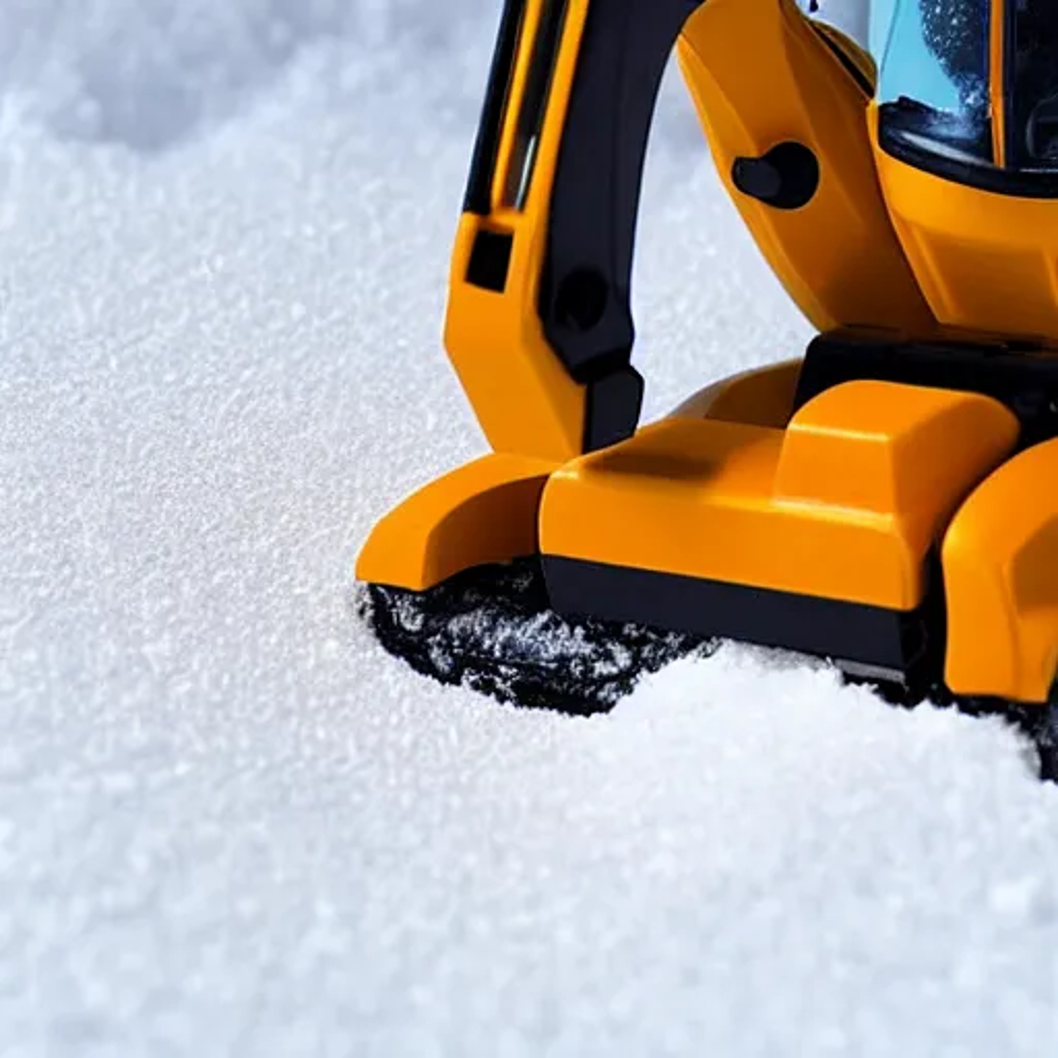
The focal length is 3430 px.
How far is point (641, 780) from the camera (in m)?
0.42
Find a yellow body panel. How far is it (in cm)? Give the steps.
Pixel: (788, 494)
Edge pixels: (544, 523), (1007, 453)
Size in pixels = sqrt((1007 - 544)^2 + (523 - 453)^2) = 468 px
True size: about 5.9 cm
Depth = focal length * true size / size in pixels = 3430 * 5.9 / 468 = 43.2 cm
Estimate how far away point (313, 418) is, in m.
0.56
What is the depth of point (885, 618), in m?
0.42
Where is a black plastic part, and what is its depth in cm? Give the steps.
Pixel: (747, 614)
Edge pixels: (544, 573), (937, 651)
Size in pixels = sqrt((937 - 544)^2 + (651 - 573)^2) = 401 px
True size: about 5.1 cm
Depth = focal length * true size / size in pixels = 3430 * 5.1 / 401 = 43.6 cm
